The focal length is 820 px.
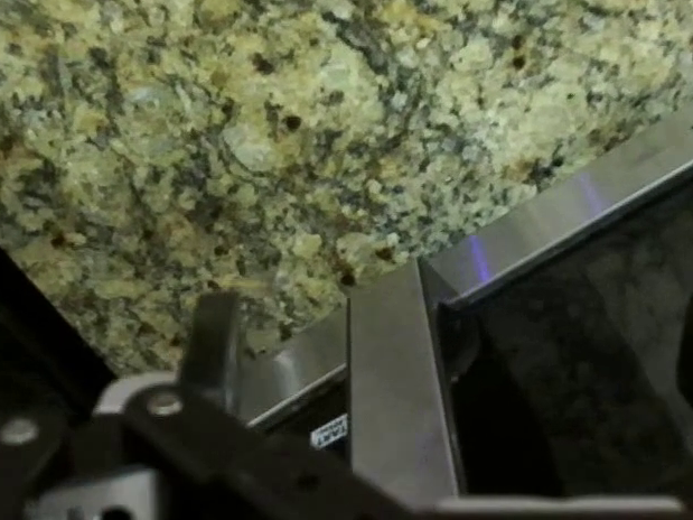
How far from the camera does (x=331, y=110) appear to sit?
0.340 m

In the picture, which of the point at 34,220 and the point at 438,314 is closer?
the point at 438,314

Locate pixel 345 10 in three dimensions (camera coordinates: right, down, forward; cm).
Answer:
(-0.1, -9.8, 32.2)

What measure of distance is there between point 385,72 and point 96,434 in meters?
0.246

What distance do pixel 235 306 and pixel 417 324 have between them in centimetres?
8.5

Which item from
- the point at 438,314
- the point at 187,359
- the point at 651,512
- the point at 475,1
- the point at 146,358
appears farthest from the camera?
the point at 146,358

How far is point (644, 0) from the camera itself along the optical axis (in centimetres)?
32.4

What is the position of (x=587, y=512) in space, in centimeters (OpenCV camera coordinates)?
(2.8, 3.0, 9.8)

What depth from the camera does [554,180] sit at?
0.355 meters

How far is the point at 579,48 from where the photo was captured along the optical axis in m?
0.332

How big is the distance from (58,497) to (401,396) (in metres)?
0.108

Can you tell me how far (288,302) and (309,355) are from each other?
7.2cm

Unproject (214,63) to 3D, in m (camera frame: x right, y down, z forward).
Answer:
(-0.054, -0.080, 0.329)

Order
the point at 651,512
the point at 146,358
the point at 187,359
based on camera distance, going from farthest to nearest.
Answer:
1. the point at 146,358
2. the point at 187,359
3. the point at 651,512

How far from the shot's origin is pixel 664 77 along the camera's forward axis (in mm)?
338

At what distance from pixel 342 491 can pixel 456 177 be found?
0.904ft

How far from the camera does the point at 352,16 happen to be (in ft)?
1.060

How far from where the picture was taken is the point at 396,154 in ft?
1.147

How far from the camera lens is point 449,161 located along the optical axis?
35.2 cm

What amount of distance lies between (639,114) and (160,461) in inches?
11.52

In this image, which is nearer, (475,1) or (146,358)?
(475,1)

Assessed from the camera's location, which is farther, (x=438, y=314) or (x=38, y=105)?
(x=38, y=105)

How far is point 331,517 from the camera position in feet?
0.283
